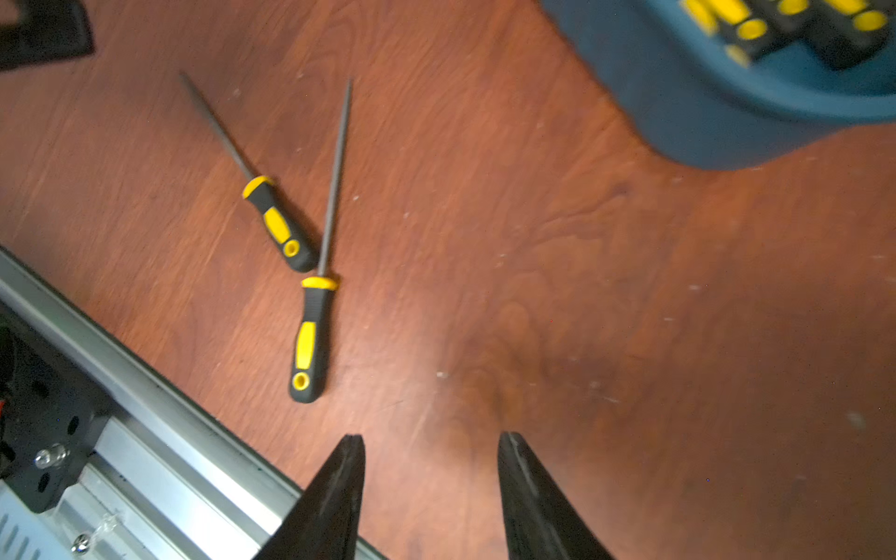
To line the gripper up with the blue storage box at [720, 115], it should move 10 cm right and 9 cm up.
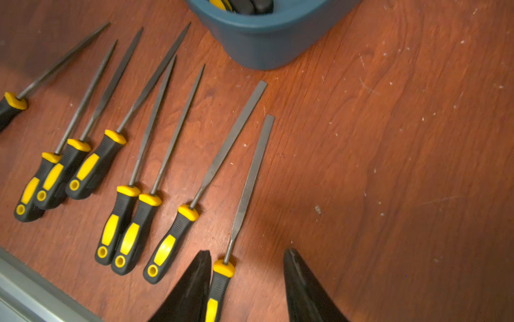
To line the gripper up with the blue storage box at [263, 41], it should move 1 cm right and 10 cm up.
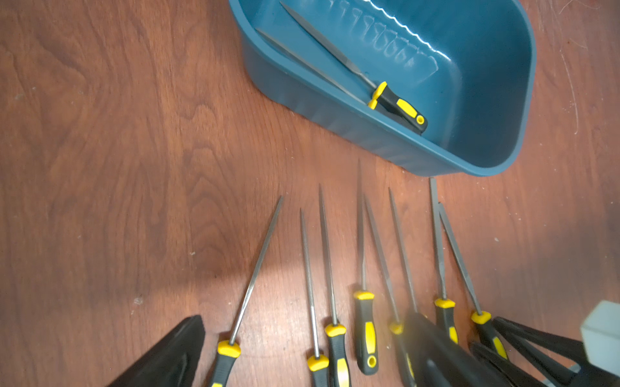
To line the gripper up with the blue storage box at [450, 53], it should move 16 cm right and 11 cm up.
